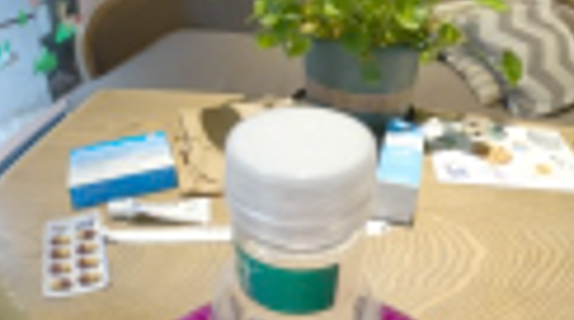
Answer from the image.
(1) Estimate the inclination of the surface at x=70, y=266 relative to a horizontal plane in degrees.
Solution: 2°.
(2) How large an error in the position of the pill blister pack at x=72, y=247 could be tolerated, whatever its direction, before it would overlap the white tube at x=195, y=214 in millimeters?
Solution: 12 millimetres.
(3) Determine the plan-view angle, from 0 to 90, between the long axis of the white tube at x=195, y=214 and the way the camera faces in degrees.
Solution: 89°.
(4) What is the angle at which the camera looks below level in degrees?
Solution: 32°.
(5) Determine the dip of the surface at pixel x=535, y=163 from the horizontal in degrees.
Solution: 1°.
